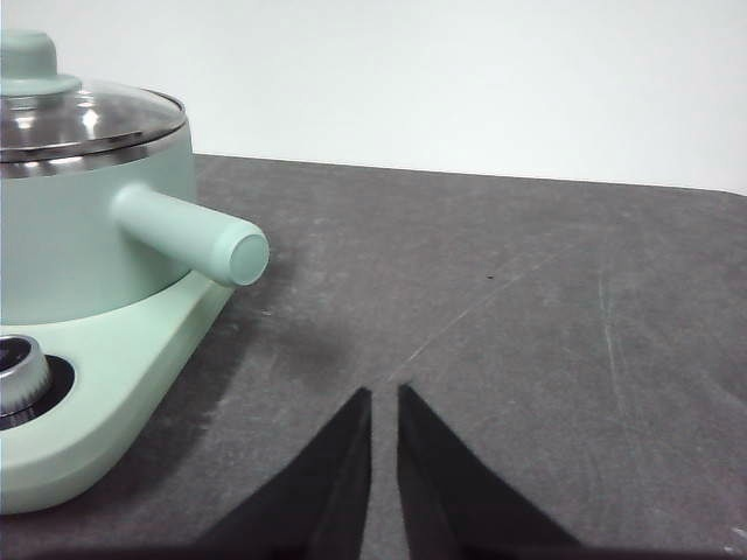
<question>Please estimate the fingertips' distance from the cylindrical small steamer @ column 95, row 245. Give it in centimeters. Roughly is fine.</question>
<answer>about 21 cm</answer>
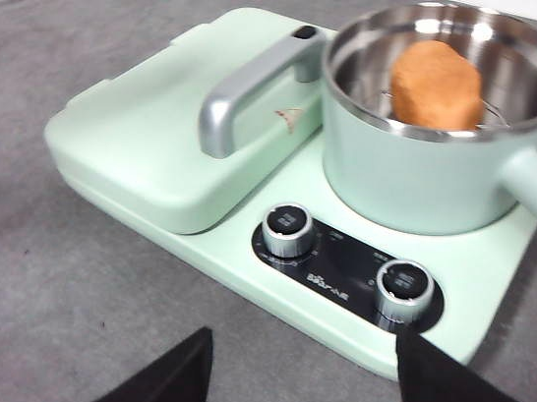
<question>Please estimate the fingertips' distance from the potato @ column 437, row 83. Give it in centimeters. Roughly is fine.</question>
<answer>about 21 cm</answer>
